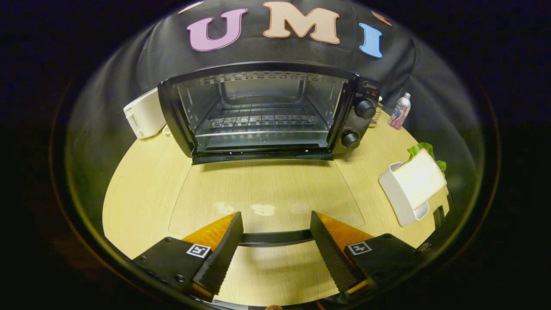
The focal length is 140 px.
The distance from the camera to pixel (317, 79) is 156 millimeters.
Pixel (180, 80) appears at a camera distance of 119 millimeters.
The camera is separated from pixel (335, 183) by 230 millimeters.
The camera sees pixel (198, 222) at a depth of 172 millimeters.
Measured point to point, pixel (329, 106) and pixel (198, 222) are 307 millimeters apart.
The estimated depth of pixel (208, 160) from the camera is 227 millimeters.
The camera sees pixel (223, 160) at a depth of 230 millimeters.
